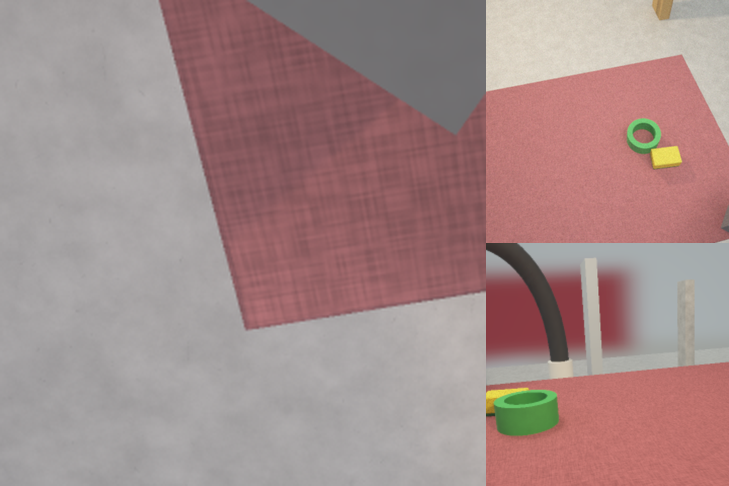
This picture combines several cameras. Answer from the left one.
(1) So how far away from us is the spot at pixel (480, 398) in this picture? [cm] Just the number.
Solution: 95.6
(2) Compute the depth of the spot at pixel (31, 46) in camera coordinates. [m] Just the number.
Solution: 0.863
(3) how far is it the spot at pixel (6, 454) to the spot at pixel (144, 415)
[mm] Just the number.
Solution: 183
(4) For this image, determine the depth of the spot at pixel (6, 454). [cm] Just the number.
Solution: 106.6
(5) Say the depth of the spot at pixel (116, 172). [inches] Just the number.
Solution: 35.6
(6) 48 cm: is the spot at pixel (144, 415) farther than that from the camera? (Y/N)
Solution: Y
